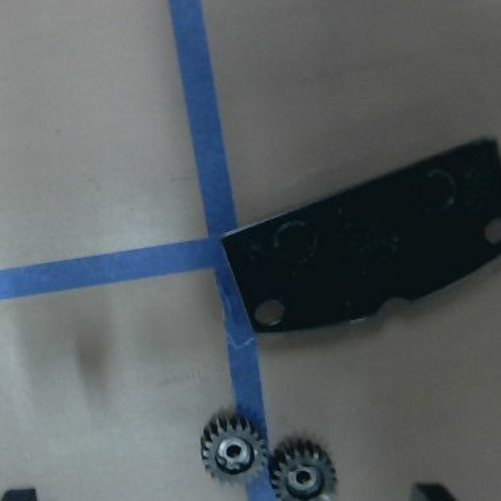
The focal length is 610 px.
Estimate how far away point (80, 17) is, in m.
0.19
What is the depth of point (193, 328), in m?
0.20
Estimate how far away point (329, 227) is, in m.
0.19
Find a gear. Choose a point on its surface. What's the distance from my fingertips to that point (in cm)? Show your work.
Where the fingertips would meet: at (219, 499), depth ≈ 16.0 cm
Gear: at (235, 450), depth ≈ 20.7 cm
Forward = object depth - fingertip depth = 20.7 - 16.0 = 4.7 cm
Right of the fingertips ≈ 0.9 cm
Down from the fingertips ≈ 0.0 cm
Straight-line distance = sqrt(forward^2 + right^2 + down^2) = sqrt(4.7^2 + 0.9^2 + 0.0^2) = 4.8 cm
